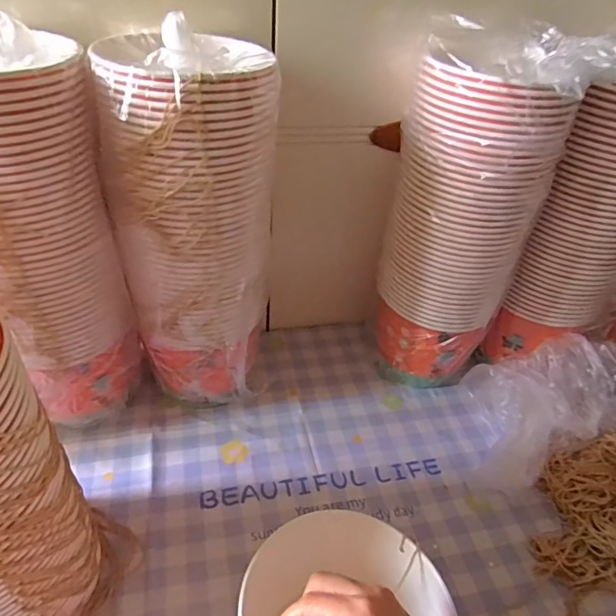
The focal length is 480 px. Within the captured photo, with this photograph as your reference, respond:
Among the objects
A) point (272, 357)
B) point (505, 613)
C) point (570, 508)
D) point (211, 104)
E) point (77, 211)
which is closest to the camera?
point (211, 104)

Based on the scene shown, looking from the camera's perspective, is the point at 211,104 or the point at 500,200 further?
the point at 500,200

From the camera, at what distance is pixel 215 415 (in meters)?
0.658

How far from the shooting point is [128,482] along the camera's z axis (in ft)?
1.864

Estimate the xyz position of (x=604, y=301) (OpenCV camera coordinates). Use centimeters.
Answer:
(40.2, -0.9, 65.6)

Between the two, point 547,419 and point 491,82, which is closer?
point 491,82

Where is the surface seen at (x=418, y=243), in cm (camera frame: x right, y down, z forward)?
(13.4, -7.8, 58.2)

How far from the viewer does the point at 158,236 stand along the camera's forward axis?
46.8 centimetres

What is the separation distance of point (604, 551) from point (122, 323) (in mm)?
598

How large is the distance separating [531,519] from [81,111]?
2.169 feet

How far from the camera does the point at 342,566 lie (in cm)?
39.1

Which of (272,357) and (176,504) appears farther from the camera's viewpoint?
(272,357)

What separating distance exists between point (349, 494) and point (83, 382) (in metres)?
0.349

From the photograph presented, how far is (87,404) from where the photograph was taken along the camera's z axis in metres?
0.575

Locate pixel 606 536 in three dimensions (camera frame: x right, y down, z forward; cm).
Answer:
(33.1, 25.3, 53.2)

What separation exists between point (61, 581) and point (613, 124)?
0.701 metres

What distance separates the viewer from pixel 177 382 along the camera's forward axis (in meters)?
0.608

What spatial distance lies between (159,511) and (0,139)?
412mm

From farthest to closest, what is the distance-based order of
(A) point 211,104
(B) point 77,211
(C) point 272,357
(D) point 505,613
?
(C) point 272,357 → (D) point 505,613 → (B) point 77,211 → (A) point 211,104

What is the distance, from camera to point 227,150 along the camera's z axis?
431mm

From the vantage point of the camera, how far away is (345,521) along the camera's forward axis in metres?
0.411

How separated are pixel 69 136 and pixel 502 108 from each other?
390mm

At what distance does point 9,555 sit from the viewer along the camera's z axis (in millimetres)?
339
